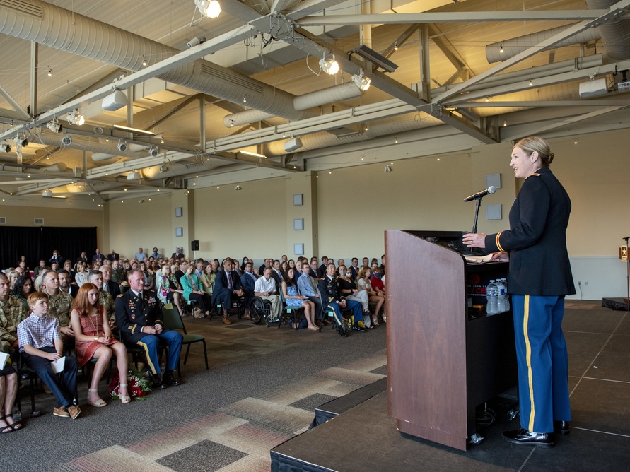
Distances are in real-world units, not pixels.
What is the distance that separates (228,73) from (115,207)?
1554 cm

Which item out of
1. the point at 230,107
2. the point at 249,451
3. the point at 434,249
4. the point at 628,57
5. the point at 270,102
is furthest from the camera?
the point at 230,107

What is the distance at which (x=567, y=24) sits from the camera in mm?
6517

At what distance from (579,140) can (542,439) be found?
8837 mm

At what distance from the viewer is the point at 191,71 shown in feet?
19.4

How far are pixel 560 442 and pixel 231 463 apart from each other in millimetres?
1796

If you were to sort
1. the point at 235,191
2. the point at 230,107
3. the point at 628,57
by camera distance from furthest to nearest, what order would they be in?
the point at 235,191 > the point at 230,107 > the point at 628,57

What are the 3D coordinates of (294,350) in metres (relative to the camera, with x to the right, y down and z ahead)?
(-0.26, 1.45, 5.86)

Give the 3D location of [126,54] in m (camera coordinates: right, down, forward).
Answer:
(-2.16, -2.07, 5.29)

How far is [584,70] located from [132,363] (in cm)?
663

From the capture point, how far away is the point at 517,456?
1779 millimetres

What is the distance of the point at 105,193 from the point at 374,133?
14.6 m

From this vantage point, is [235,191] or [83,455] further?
[235,191]

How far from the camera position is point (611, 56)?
5.77 metres

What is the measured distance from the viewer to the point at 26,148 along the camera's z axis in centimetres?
1295

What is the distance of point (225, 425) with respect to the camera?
3352 millimetres

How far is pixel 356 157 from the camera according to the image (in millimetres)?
11949

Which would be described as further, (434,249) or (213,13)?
(213,13)

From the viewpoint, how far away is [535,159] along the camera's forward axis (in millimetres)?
1950

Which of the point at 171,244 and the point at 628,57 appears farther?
the point at 171,244

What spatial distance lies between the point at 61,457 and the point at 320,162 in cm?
1052

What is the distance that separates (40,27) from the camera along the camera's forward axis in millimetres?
4624

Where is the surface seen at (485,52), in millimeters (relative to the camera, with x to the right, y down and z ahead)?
(2692, -2898, 7279)
